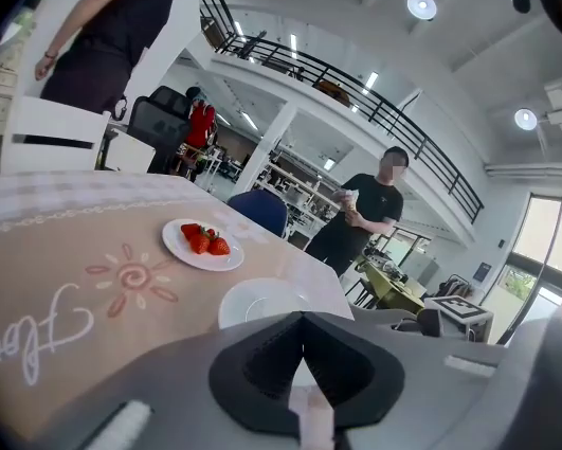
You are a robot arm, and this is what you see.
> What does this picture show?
A robot gripper reaches over a table with a patterned cloth and white plates, one holding red strawberries, while two people stand in a large, bright room behind it.
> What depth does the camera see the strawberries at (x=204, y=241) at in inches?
9.9 inches
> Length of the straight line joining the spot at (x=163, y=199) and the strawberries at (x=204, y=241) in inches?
8.2 inches
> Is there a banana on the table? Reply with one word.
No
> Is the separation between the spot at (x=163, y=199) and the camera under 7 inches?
no
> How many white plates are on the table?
There are two white plates on the table.
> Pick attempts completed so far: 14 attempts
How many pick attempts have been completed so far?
So far, 14 attempts have been completed.
